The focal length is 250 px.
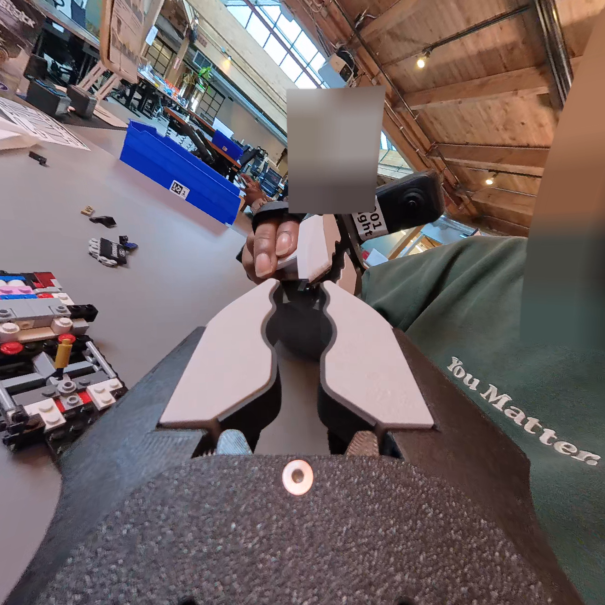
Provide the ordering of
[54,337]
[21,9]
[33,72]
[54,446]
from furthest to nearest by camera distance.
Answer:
[33,72], [21,9], [54,337], [54,446]

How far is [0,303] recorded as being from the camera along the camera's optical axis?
0.142 m

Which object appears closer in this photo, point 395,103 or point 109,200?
point 109,200

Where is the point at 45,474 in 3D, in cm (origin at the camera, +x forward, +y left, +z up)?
(11.9, 12.1, -8.1)

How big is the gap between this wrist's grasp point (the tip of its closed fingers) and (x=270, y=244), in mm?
53

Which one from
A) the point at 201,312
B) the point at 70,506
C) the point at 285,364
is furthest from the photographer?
the point at 285,364

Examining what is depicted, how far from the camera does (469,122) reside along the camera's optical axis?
12.697 ft

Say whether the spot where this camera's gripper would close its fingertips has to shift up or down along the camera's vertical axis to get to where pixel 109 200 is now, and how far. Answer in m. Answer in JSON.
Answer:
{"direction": "up", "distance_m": 0.137}

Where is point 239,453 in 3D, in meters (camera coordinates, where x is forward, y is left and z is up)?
(0.055, 0.014, -0.033)

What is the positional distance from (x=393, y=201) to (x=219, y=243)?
383mm

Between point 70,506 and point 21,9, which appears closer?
point 70,506

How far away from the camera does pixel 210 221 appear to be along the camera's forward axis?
60.0 centimetres

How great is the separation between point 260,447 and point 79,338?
0.493ft

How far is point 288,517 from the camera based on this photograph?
0.044 meters

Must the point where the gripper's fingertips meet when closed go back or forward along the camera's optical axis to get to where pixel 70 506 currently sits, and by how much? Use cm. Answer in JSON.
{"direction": "back", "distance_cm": 9.6}

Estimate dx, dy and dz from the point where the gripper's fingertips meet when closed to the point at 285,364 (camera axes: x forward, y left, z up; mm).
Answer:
(181, 20, -88)

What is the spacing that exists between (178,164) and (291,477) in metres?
0.730

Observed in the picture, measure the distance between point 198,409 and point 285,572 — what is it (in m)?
0.038

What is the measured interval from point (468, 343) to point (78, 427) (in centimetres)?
33.4

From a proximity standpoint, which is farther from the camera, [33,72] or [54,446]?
[33,72]

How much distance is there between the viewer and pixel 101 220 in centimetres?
30.6

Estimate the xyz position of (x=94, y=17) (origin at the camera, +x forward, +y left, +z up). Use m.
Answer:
(3.680, 3.013, 4.132)

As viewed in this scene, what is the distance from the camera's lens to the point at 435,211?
0.216 meters

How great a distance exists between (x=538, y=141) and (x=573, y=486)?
15.891ft

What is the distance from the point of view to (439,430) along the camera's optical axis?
6.2 cm

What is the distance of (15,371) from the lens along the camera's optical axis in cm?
14.1

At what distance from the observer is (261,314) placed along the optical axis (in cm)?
10.0
